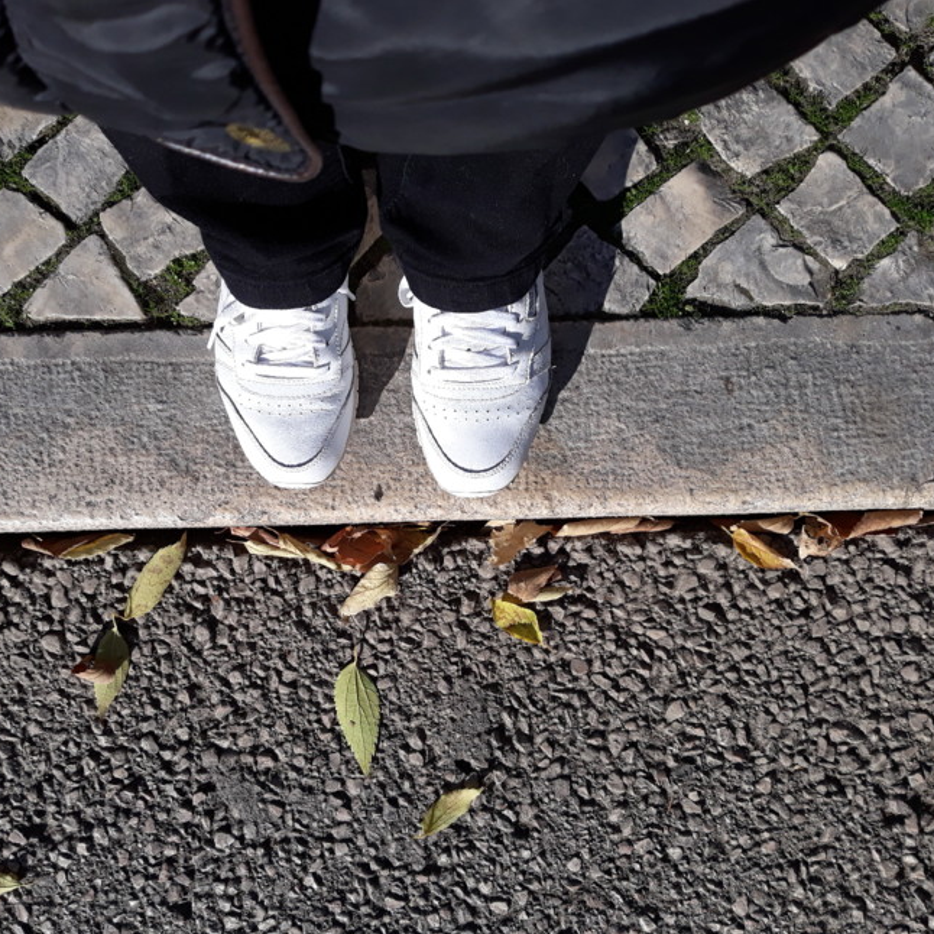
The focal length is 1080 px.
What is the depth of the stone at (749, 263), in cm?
98.9
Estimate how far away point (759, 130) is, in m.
0.98
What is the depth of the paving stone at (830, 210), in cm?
100.9
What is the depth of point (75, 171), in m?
0.95
